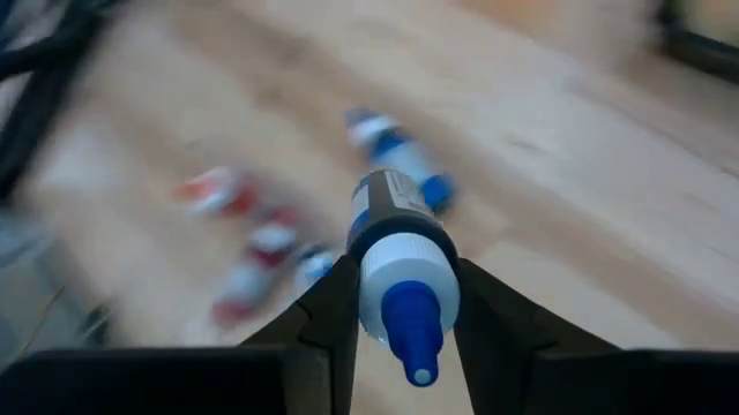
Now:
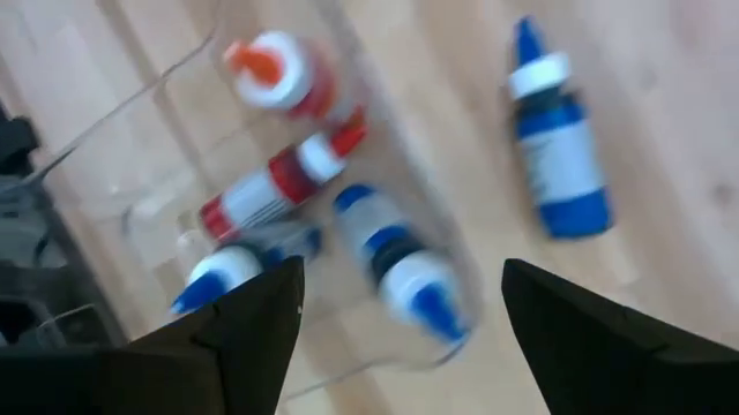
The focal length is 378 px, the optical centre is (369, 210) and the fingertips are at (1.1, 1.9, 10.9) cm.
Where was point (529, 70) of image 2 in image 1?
[360, 126]
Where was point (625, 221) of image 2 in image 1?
[471, 188]
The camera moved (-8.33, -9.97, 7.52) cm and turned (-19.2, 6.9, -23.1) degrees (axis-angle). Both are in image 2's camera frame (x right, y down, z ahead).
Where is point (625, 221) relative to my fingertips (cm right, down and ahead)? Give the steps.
Same point in image 1: (471, 188)
Lens distortion: small
Without the rotation = (471, 188) rotated by (19.2, -6.9, 23.1) degrees = (455, 95)
Parallax in x = 455 − 625 = -170 px
Pixels from centre = 455 − 369 = 86 px
Depth = (focal length × move right − pixels from centre × move ahead) ÷ parallax = (378 × (-8.33) − 86 × 7.52) ÷ (-170) = (-3148.74 − 646.72) ÷ (-170) = -3795.46 ÷ (-170) = 22.3 cm
Right of the camera = (x − centre x) × depth ÷ focal length = (625 − 369) × 22.3 ÷ 378 = 15.1 cm
Down from the camera = (y − centre y) × depth ÷ focal length = (221 − 210) × 22.3 ÷ 378 = 0.6 cm
Offset = (right, down, depth) − fingertips = (15.1, 0.6, 22.3) − (1.1, 1.9, 10.9) = (14.0, -1.3, 11.4) cm
Between the fingers? no
